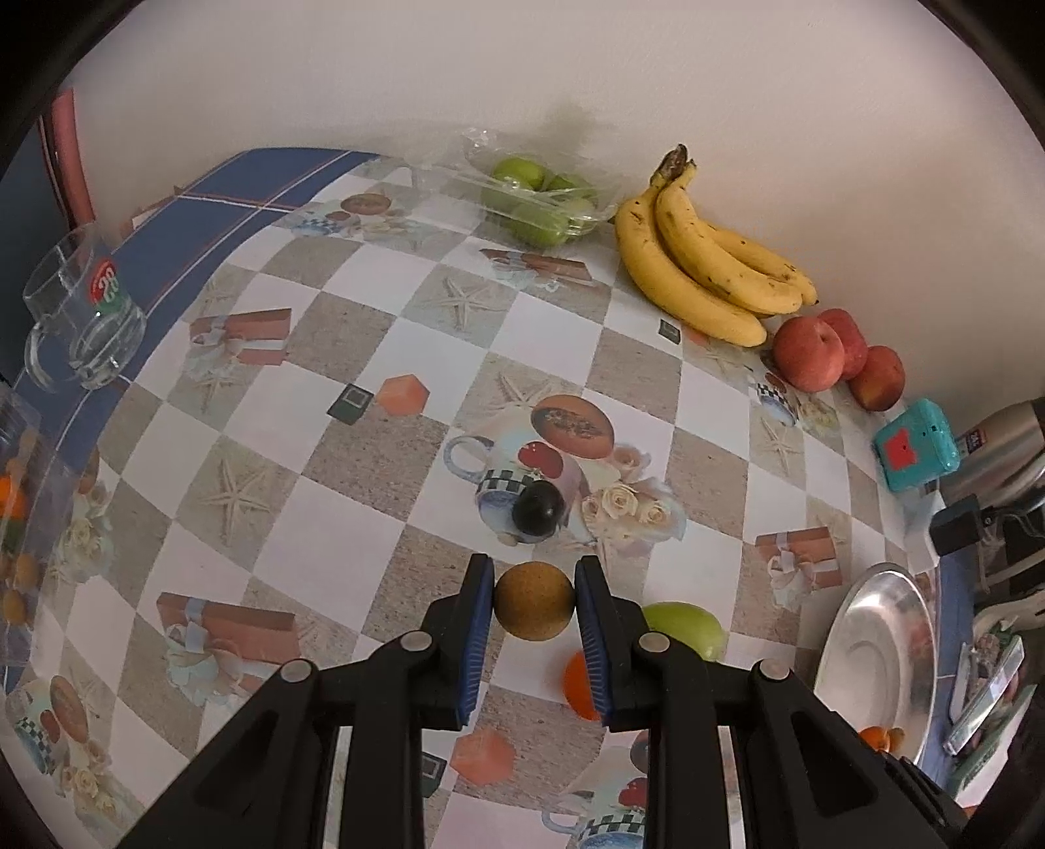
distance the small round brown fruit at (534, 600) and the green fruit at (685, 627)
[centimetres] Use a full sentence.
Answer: Going straight from the small round brown fruit at (534, 600) to the green fruit at (685, 627) covers 10.0 cm.
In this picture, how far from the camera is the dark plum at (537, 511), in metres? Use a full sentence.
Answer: The z-distance from the camera to the dark plum at (537, 511) is 0.193 m.
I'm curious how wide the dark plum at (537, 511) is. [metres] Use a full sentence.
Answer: The dark plum at (537, 511) has a width of 0.026 m.
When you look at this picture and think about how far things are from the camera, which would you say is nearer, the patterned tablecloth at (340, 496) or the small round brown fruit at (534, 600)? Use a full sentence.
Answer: Of the patterned tablecloth at (340, 496) and the small round brown fruit at (534, 600), nearest the camera position is the small round brown fruit.
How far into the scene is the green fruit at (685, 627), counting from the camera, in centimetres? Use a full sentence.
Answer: Measured from the camera, the green fruit at (685, 627) is 16.8 cm away.
